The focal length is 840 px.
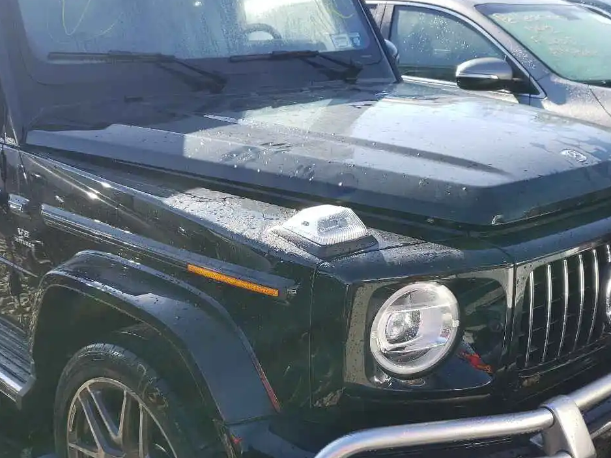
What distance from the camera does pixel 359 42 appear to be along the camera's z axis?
363 cm

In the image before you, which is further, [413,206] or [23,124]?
[23,124]

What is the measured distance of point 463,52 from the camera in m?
5.54

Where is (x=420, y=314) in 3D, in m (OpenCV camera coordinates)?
(0.26, 0.19, 1.89)

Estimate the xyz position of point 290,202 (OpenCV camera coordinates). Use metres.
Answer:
(-0.04, -0.07, 2.15)

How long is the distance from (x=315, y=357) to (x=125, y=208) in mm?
741

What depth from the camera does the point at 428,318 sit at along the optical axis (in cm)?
190

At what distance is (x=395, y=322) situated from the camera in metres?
1.89

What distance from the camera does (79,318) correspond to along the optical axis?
2536 millimetres

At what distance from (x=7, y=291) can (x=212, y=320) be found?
1.22 m

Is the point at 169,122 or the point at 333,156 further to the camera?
the point at 169,122

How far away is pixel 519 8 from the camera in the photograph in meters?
5.72

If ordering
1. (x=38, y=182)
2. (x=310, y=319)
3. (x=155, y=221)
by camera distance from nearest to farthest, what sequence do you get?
(x=310, y=319) → (x=155, y=221) → (x=38, y=182)

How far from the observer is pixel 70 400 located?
7.98ft

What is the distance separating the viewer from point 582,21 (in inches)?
232

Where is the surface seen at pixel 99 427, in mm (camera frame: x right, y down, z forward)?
(-604, 582, 2396)

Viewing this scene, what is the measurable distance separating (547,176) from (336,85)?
1.33m

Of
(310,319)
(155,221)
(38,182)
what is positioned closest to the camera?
(310,319)

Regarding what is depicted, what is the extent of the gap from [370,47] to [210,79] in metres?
0.94

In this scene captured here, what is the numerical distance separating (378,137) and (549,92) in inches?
120

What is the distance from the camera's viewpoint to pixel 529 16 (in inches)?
224

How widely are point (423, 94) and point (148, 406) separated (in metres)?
1.66

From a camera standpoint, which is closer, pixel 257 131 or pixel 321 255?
pixel 321 255
